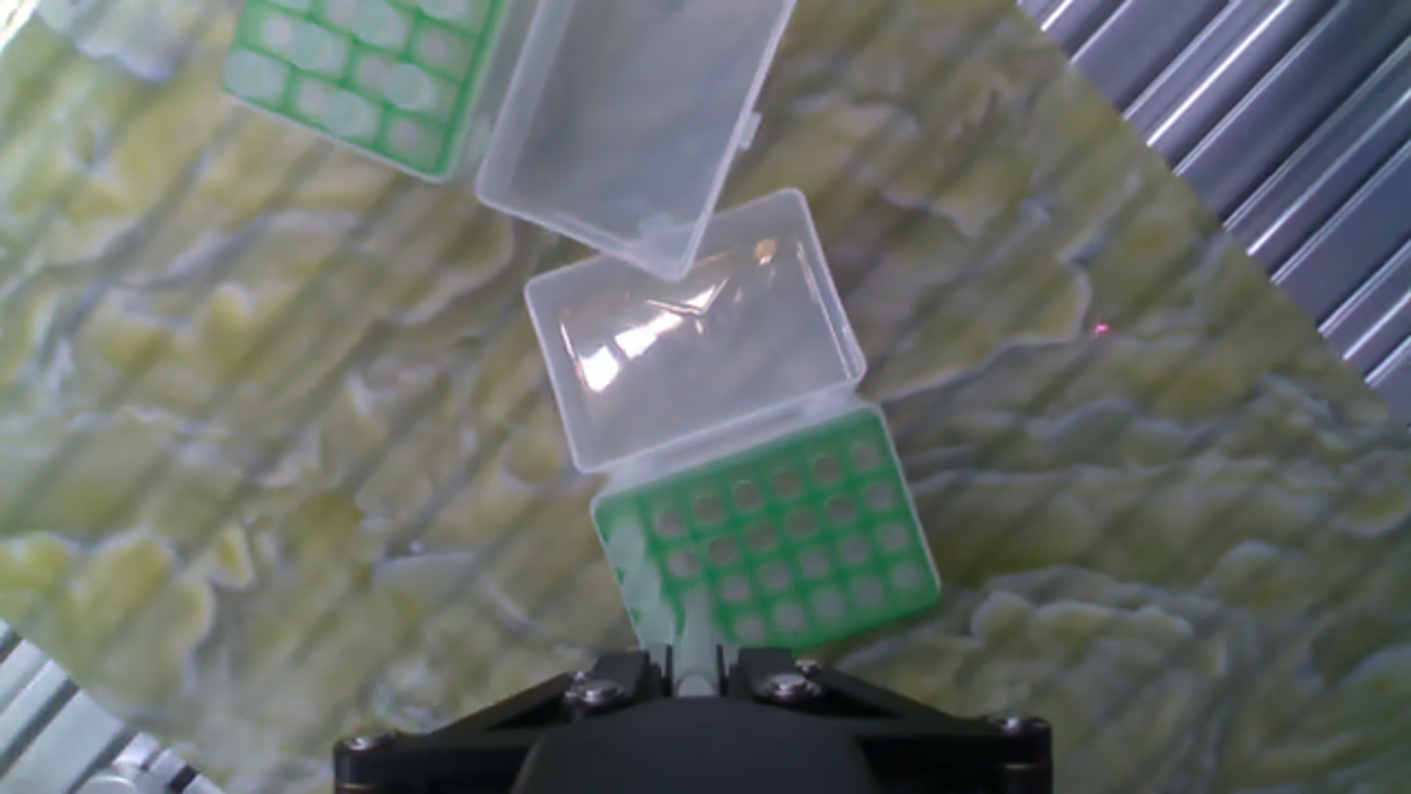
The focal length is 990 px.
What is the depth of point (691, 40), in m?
0.49
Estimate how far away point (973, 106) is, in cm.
49.9
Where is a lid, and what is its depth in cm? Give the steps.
Location: (688, 360)
Edges: (557, 391), (836, 293)
Span in pixels = √((836 − 557)² + (391 − 293)²) = 296 px
Actual span ≈ 15.3 cm
Depth = focal length × actual span ÷ span in pixels = 990 × 15.3 ÷ 296 = 51.2 cm
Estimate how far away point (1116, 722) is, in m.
0.57
